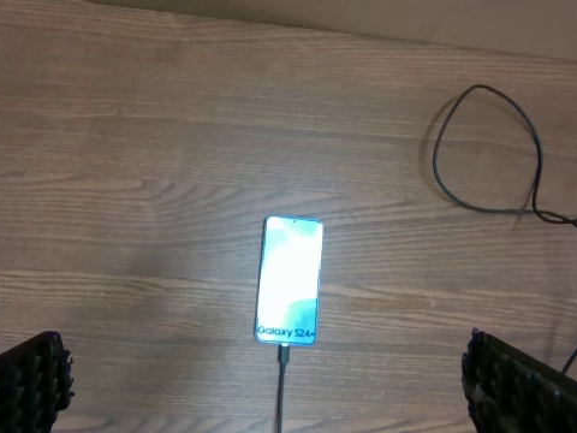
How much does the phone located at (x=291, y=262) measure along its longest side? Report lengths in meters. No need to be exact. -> 0.16
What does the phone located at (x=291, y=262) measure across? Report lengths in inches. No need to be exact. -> 3
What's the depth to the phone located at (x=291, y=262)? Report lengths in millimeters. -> 498
